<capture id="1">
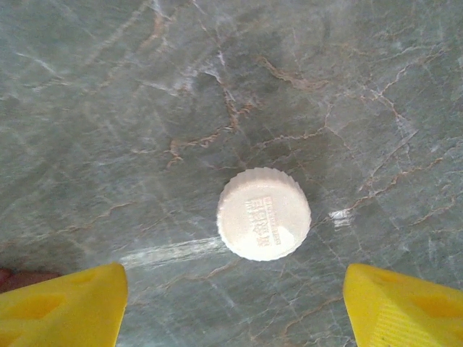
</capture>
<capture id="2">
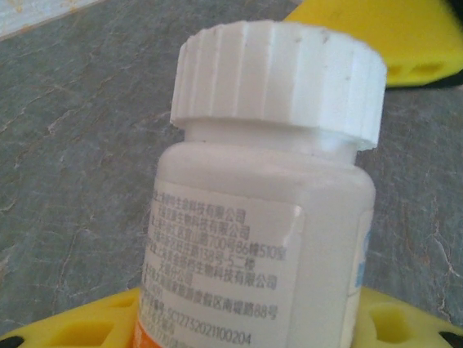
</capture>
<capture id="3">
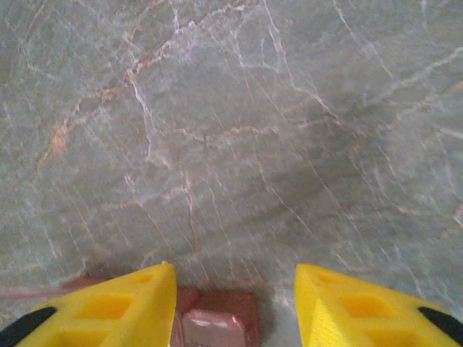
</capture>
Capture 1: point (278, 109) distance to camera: 12.1cm
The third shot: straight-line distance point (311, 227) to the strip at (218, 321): 5.4cm
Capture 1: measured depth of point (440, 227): 13.7cm
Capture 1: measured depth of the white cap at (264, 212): 12.1cm
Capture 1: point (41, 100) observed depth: 12.3cm
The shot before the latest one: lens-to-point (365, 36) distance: 10.5cm
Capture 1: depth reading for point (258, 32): 11.1cm
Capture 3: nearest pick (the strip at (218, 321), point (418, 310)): Point (418, 310)
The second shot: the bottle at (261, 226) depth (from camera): 5.3cm
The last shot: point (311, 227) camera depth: 11.8cm
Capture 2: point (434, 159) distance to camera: 40.4cm
